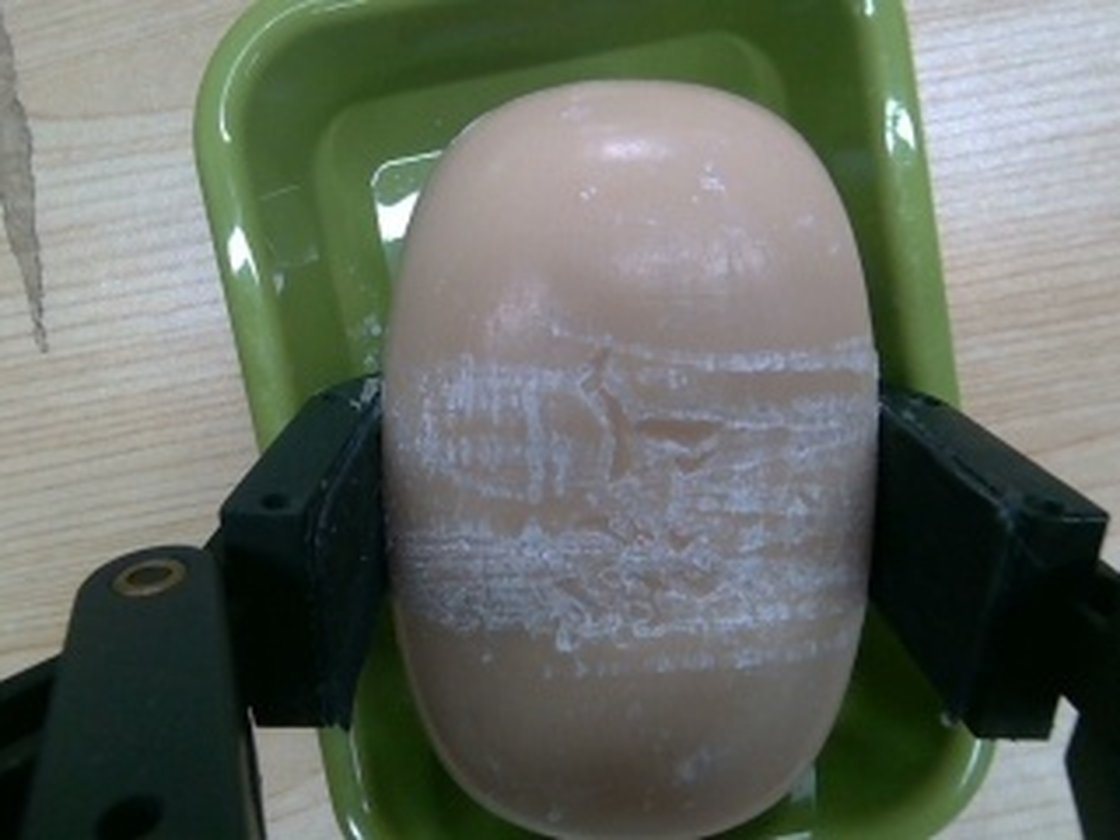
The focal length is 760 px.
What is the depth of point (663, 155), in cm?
6.7
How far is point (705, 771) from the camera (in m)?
0.08
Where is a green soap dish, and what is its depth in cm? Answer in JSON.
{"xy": [348, 82], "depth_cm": 11.1}
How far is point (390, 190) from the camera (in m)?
0.12
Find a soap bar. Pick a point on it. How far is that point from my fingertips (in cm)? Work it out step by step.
Where the fingertips would meet: pixel (610, 433), depth: about 11.2 cm
Soap bar: pixel (631, 358), depth: about 6.6 cm
Ahead = object depth - fingertip depth = 6.6 - 11.2 = -4.6 cm
Right of the fingertips: about -0.2 cm
Down from the fingertips: about -0.7 cm
Total distance = sqrt(ahead^2 + right^2 + down^2) = sqrt((-4.6)^2 + (-0.2)^2 + (-0.7)^2) = 4.7 cm
